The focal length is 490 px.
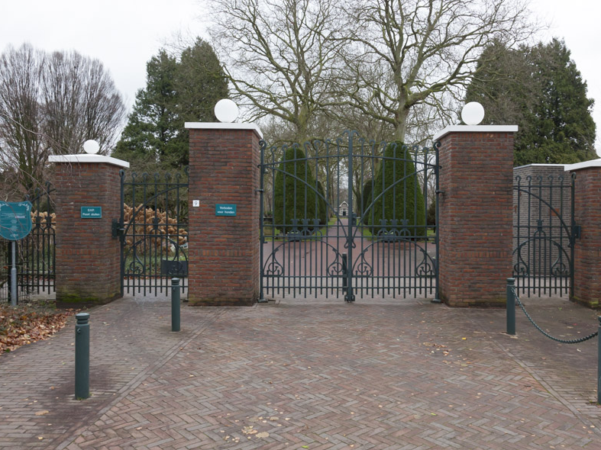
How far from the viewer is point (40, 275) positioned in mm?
11941

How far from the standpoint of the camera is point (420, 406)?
14.8 feet

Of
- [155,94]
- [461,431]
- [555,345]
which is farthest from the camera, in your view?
[155,94]

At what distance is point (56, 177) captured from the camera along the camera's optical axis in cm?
957

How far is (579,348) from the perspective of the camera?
21.1 feet

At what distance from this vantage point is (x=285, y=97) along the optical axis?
22742mm

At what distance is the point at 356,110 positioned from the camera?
24.2 metres

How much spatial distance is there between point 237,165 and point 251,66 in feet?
48.3

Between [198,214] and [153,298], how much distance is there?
234 centimetres

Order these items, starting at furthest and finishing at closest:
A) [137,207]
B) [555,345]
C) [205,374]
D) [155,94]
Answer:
[155,94], [137,207], [555,345], [205,374]

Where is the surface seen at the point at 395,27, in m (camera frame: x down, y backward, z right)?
(-8.26, -20.13, 3.99)

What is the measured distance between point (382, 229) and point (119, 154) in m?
28.6

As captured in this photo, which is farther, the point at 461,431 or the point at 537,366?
the point at 537,366

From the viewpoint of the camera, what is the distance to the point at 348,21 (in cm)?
2077

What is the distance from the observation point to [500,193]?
8.85 metres

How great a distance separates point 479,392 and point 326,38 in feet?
62.4

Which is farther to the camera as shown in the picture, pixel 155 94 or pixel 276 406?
pixel 155 94

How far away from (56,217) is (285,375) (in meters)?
6.38

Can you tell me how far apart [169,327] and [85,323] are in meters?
2.86

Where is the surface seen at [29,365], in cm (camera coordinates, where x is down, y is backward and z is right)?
(165, -593, -317)

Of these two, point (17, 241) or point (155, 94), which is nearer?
point (17, 241)

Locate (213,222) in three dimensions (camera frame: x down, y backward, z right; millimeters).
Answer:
(-51, -9186, -1607)

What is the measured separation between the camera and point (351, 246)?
924 centimetres
